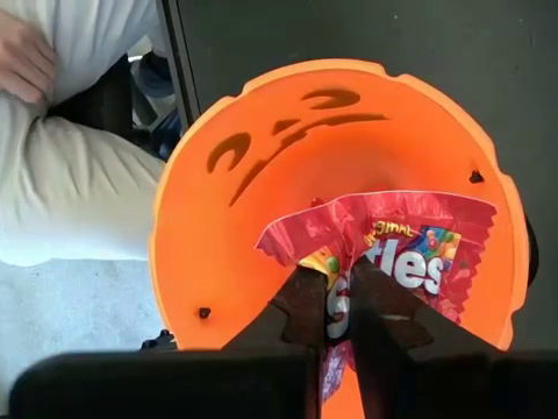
Input: So how far is the spot at (446, 135) from the orange bucket located at (200, 210)? (Unit: cm)
Output: 13.7 cm
Input: The red packet located at (399, 251) is how far from the camera? (Unit: cm)
Output: 10.8 cm
Input: Give the depth of the orange bucket located at (200, 210) relative to the camera. (Unit: cm)
Output: 22.0 cm
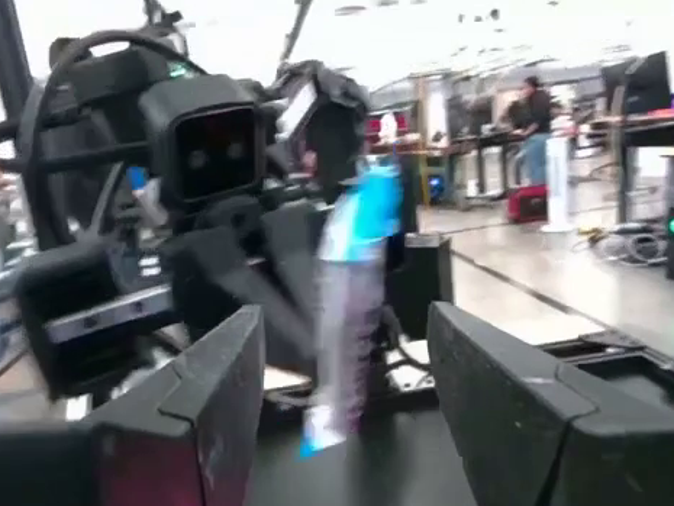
Input: So how far is the spot at (535, 121) from the bar located at (342, 296)? (Unit: cm)
Output: 577.6 cm
Input: The bar located at (342, 296) is how far from the camera? (Unit: cm)
Output: 11.2 cm
Input: Give the depth of the spot at (251, 39) relative to the camera. (Unit: cm)
Output: 478.1 cm
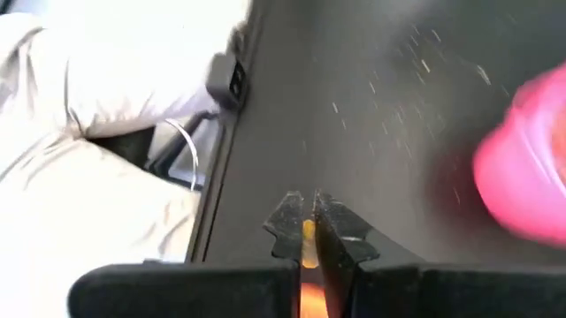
Input: So how far is the spot at (485, 50) from the spot at (512, 147)? (Unit: cm)
Output: 16.2 cm
Input: The spot at (512, 147) is how far from the camera? (Unit: cm)
Output: 22.5 cm
Input: Give the depth of the spot at (344, 305) relative to the camera. (Unit: cm)
Output: 7.1 cm
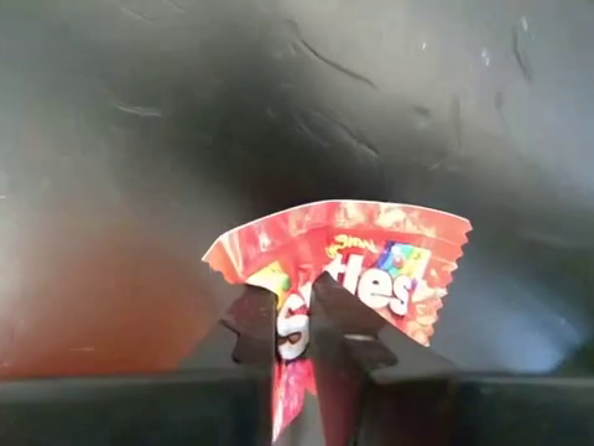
Input: So how far is the spot at (244, 42) from the red packet located at (359, 268)? (Unit: cm)
Output: 7.1 cm
Input: The red packet located at (359, 268) is how far from the camera? (Unit: cm)
Output: 11.5 cm
Input: Give the depth of the spot at (244, 42) relative to the camera. (Unit: cm)
Output: 11.0 cm
